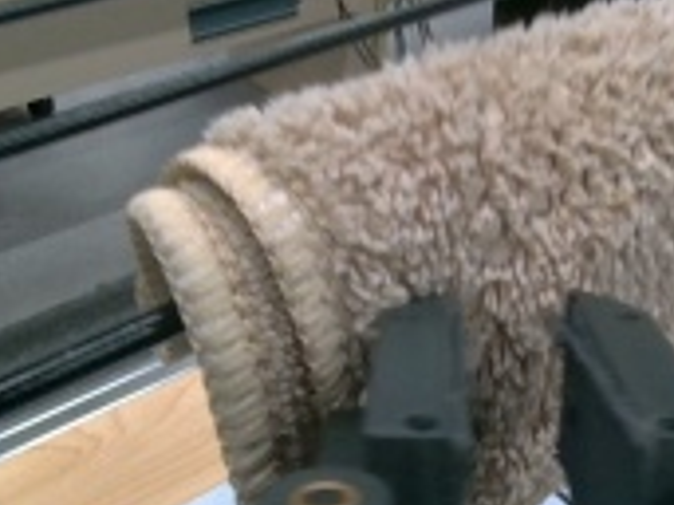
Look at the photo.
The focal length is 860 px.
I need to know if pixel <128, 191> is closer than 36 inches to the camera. No
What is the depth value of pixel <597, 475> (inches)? Roughly 3.3 inches
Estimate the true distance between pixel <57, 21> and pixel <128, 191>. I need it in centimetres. Roughly 45.8 centimetres
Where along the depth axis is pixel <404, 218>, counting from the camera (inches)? Roughly 3.9 inches
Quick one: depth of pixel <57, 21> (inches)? Roughly 53.1 inches
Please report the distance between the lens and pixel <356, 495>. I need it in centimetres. Roughly 7.0 centimetres
